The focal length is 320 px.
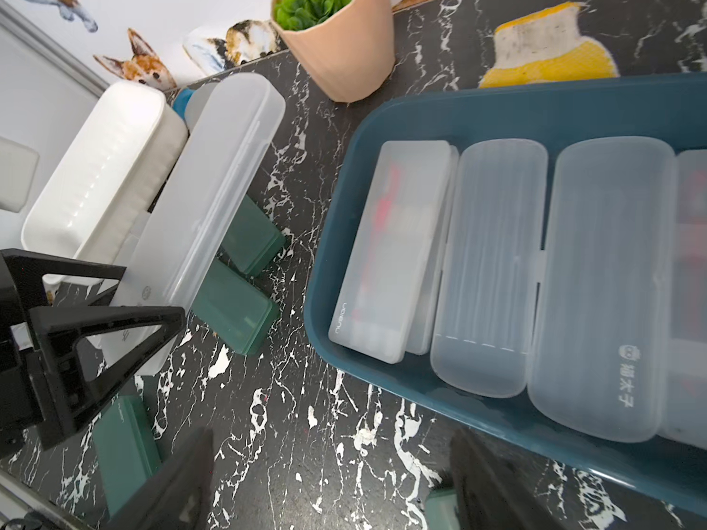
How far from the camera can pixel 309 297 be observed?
11.64 inches

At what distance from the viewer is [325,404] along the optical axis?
1.102ft

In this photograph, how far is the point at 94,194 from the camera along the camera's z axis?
62.9 centimetres

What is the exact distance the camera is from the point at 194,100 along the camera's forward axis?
55.6cm

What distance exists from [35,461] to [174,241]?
55.6cm

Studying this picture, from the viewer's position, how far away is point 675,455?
22.3cm

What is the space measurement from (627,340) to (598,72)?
0.24 m

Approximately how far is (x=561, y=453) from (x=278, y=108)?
0.901 feet

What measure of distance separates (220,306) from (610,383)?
38.2 centimetres

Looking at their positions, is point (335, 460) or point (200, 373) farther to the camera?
point (200, 373)

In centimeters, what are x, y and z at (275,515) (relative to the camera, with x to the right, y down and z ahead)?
(-8.0, 23.7, 32.1)

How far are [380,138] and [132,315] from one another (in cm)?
26.7

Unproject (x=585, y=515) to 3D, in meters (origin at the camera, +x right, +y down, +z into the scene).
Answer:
(0.166, 0.168, 0.243)

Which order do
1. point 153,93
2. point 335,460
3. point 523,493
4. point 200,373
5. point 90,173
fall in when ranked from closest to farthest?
1. point 523,493
2. point 335,460
3. point 200,373
4. point 153,93
5. point 90,173

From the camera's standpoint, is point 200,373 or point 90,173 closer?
point 200,373

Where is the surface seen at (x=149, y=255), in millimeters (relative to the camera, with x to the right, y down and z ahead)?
(-154, -7, 230)

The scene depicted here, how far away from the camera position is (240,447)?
1.171 ft

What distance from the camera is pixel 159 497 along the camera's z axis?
63mm

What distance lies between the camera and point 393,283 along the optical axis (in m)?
0.29

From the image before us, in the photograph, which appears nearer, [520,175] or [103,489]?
[520,175]

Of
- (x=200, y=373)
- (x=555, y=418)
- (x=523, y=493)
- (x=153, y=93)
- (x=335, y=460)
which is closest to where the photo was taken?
(x=523, y=493)

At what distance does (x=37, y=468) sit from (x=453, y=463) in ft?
2.28

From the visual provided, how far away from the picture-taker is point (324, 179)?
423 mm
